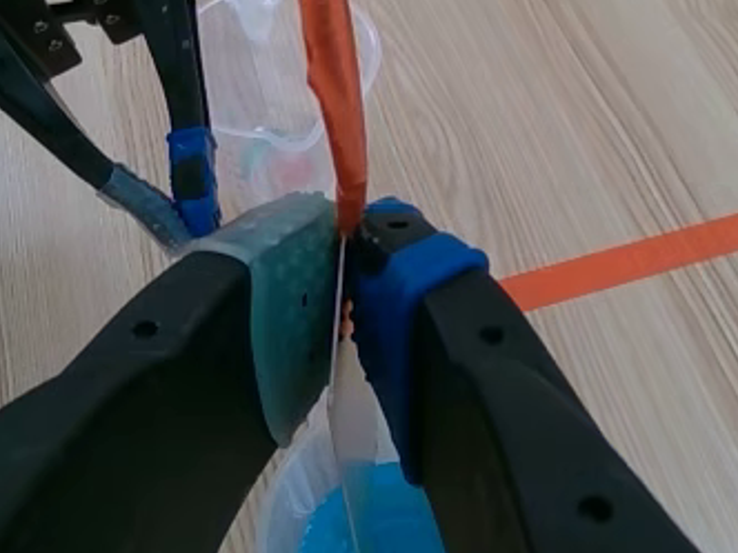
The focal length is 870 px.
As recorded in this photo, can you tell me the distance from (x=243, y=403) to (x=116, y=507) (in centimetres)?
2.5

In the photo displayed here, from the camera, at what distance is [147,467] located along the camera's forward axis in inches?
3.34

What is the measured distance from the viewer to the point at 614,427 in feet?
1.242

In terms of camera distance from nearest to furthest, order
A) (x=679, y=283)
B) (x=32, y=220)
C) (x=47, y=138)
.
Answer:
(x=47, y=138)
(x=679, y=283)
(x=32, y=220)

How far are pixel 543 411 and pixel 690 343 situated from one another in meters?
0.344

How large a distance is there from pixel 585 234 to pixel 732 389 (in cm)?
10.0

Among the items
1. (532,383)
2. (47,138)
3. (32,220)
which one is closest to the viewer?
(532,383)

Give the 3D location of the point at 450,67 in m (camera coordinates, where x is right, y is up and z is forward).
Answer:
(0.046, 0.117, 0.480)

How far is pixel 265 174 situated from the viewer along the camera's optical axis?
0.425m

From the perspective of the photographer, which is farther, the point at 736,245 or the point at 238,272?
the point at 736,245

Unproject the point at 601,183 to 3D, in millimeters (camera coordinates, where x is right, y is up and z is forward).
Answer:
(119, 48, 438)

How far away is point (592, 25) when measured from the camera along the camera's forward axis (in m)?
0.489

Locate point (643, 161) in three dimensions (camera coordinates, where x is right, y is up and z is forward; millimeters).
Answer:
(143, 60, 442)

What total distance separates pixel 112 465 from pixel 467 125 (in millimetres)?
401

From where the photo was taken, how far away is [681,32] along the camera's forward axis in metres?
0.484

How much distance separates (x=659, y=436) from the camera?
1.231 feet

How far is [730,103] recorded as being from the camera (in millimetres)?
457

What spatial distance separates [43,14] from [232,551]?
0.726ft

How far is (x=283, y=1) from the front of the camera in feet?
1.630

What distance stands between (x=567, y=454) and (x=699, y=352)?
0.347 m

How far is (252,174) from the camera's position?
432mm

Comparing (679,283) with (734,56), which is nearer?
(679,283)

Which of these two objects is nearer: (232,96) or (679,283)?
(679,283)
